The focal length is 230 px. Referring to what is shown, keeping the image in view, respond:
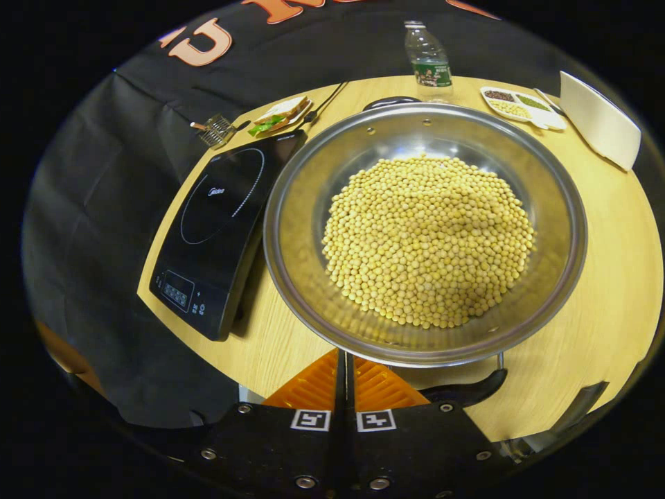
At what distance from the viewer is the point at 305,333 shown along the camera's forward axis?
0.22 meters

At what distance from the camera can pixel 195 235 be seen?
285 millimetres

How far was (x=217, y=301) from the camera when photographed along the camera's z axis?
220mm

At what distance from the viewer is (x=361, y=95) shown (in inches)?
15.48

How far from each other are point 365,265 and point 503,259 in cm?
12.4

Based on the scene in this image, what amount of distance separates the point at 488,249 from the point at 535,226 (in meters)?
0.06

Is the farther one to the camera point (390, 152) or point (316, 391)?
point (390, 152)

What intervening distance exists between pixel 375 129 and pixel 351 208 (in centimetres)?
10.4

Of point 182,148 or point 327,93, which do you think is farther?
point 182,148

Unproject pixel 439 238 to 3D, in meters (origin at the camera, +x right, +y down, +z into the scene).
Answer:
(0.092, -0.011, 0.175)

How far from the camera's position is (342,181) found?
23.6 centimetres

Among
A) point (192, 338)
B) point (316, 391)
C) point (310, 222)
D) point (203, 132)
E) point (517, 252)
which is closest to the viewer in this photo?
point (316, 391)

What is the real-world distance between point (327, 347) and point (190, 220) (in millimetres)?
304

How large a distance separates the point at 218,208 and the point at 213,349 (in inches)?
9.19

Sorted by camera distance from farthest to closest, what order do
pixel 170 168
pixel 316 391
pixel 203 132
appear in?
pixel 170 168
pixel 203 132
pixel 316 391

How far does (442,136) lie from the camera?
0.19 m

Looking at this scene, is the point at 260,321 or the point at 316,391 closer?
the point at 316,391

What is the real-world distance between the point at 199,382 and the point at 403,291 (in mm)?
1188

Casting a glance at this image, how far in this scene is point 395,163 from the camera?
223 millimetres

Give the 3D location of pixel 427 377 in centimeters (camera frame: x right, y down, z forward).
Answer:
(8.3, 12.9, 15.3)

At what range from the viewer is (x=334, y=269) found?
0.20m

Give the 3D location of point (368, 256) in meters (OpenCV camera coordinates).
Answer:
(0.033, 0.007, 0.196)

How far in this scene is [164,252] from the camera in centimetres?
31.2
